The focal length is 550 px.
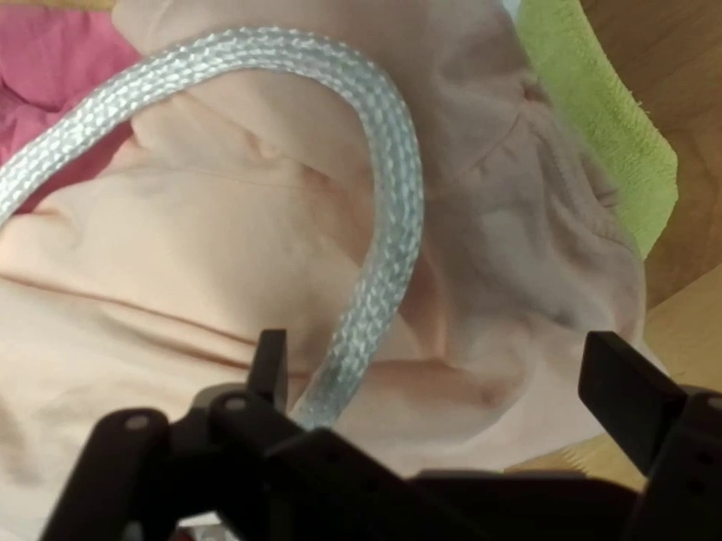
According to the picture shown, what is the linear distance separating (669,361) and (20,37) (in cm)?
30.5

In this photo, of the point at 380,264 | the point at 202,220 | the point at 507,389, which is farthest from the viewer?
the point at 507,389

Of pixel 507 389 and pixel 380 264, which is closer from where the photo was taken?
pixel 380 264

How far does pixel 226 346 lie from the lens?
18.3 centimetres

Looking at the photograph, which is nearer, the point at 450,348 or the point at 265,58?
the point at 265,58

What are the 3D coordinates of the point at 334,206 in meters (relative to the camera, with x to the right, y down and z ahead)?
(-0.009, -0.022, 0.186)

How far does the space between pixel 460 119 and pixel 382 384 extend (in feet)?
0.304

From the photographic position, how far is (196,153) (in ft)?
0.590

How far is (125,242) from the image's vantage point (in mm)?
182

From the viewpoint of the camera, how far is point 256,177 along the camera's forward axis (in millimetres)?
179

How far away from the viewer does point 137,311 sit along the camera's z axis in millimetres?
187

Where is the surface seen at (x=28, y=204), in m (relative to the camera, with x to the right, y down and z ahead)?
(-0.125, -0.025, 0.202)

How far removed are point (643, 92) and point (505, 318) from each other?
0.119 m

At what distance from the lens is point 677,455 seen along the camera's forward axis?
94mm

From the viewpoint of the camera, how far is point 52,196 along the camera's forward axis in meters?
0.195

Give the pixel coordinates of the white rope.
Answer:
[400,188]

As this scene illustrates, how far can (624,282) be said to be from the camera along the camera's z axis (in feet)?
0.644

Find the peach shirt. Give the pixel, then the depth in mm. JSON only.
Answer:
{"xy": [203, 234], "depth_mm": 179}

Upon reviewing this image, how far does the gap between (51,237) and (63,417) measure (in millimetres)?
65
